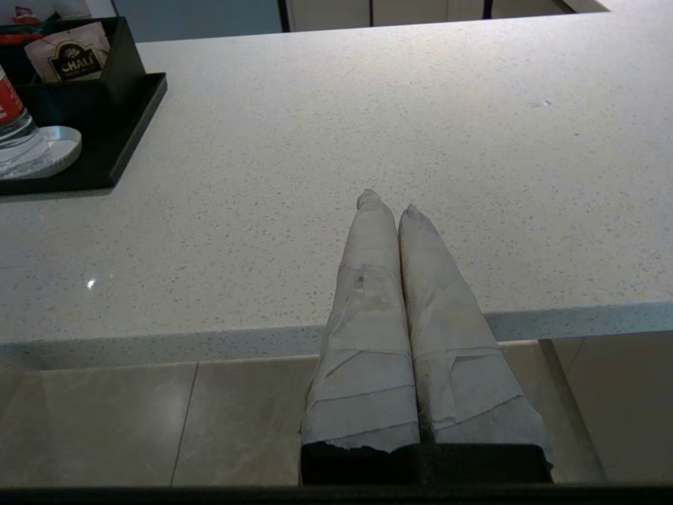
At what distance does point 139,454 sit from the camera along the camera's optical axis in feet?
3.69

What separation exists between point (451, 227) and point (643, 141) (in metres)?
0.26

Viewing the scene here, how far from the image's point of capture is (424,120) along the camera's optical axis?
0.53 metres

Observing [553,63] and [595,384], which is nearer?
[553,63]

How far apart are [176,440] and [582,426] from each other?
1015 mm

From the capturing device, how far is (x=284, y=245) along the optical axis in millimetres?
405

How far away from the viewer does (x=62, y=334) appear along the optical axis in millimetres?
357

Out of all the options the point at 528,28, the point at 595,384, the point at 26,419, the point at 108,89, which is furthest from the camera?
the point at 26,419

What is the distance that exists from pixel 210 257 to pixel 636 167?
426mm

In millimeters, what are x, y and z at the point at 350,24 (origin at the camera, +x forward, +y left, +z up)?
(1806, -56, 917)

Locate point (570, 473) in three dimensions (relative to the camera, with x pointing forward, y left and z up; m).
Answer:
(1.008, -0.543, -0.512)

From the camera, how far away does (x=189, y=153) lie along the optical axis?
0.52m

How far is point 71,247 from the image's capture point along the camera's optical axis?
426 millimetres

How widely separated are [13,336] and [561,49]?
0.73 metres

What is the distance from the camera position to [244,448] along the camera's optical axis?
3.656 feet

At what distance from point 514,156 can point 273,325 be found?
1.009ft

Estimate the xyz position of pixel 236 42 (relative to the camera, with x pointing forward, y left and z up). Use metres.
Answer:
(0.736, 0.161, 0.340)

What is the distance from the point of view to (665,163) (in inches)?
17.35

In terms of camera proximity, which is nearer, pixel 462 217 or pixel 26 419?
pixel 462 217

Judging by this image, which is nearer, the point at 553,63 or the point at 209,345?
the point at 209,345

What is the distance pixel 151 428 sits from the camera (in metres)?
1.17

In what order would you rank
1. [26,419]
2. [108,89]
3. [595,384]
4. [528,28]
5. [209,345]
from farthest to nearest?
1. [26,419]
2. [595,384]
3. [528,28]
4. [108,89]
5. [209,345]

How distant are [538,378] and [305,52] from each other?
3.279ft
